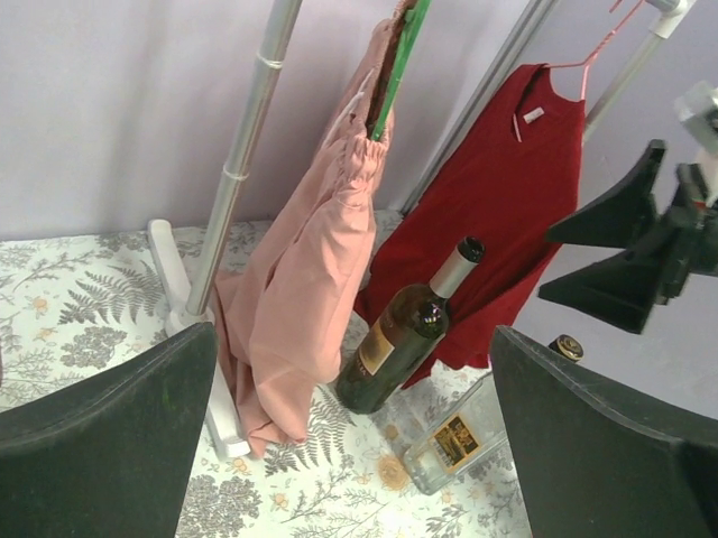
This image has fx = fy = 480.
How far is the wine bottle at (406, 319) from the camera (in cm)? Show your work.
Physical span ≈ 7.0 cm
Endpoints: (388, 305), (437, 343)
Apparent span = √((437 - 388)² + (343 - 305)²) = 62 px
Depth = focal length × physical span / apparent span = 480 × 7.0 / 62 = 54.2 cm
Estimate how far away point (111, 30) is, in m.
0.50
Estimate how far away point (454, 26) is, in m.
0.77
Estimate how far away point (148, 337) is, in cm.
59.7
